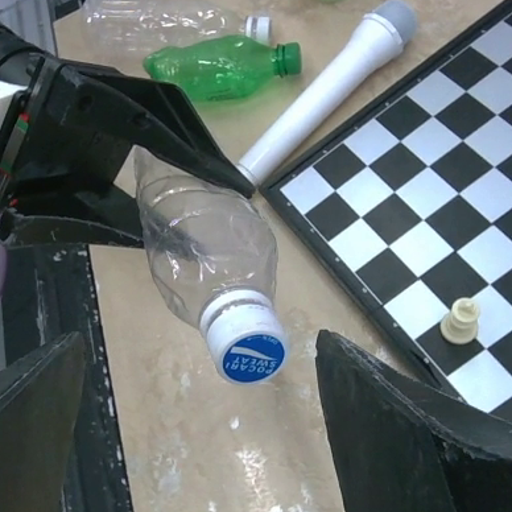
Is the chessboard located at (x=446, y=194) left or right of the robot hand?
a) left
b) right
b)
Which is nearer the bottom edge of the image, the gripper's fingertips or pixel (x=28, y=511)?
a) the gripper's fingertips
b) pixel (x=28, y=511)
b)
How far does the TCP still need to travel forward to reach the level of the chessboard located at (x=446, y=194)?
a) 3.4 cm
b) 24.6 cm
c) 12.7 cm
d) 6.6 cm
b)
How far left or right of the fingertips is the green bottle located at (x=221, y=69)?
Right 1.9 cm
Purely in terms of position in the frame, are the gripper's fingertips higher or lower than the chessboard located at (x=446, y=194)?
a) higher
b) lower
b)
